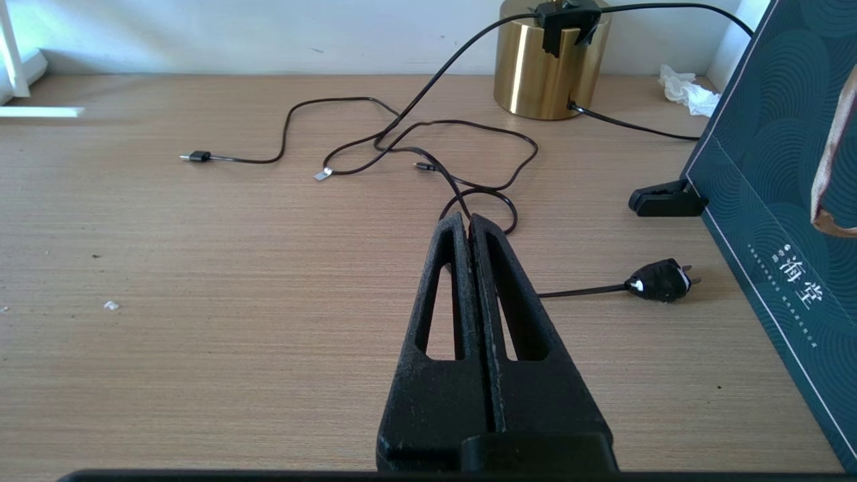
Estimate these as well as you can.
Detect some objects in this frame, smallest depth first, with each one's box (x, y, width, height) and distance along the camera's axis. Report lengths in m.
- dark teal paper bag: [684, 0, 173, 473]; 0.315 m
- black power plug: [625, 258, 76, 45]; 0.340 m
- black plastic clip: [628, 179, 81, 38]; 0.393 m
- gold metal lamp base: [494, 0, 117, 120]; 0.477 m
- white crumpled tissue: [658, 65, 62, 52]; 0.521 m

